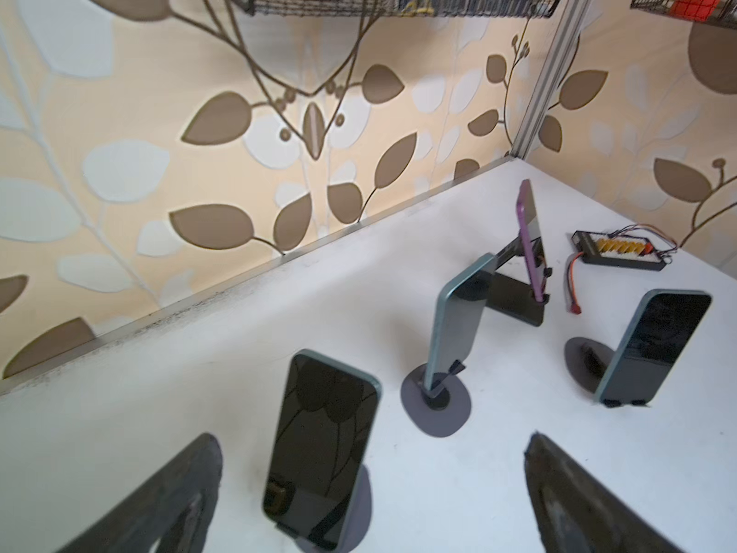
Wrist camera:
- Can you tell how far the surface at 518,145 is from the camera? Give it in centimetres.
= 80.7
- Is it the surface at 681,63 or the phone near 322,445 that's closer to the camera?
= phone near 322,445
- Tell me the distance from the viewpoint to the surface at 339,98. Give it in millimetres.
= 443
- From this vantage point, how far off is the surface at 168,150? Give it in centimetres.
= 35.5
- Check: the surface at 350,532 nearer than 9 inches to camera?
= no
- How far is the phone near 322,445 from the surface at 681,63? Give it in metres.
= 0.826
